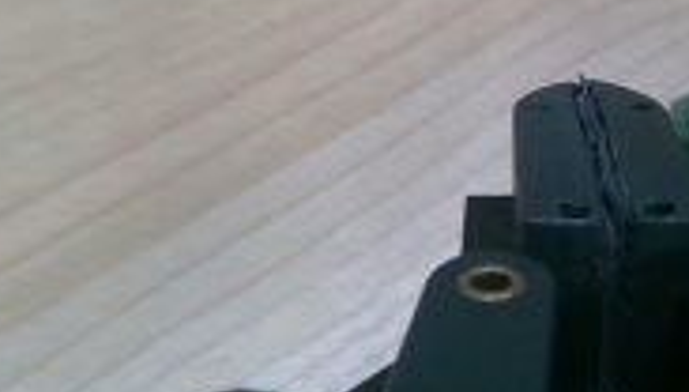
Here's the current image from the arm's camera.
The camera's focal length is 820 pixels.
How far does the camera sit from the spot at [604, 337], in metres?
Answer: ~0.080 m
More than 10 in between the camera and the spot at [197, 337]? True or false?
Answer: false
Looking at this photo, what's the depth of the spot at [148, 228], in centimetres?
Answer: ~17.6 cm
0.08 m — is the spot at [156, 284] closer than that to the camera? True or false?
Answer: false
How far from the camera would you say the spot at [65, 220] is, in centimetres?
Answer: ~17.6 cm
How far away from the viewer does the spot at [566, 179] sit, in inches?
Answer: ~3.3 in
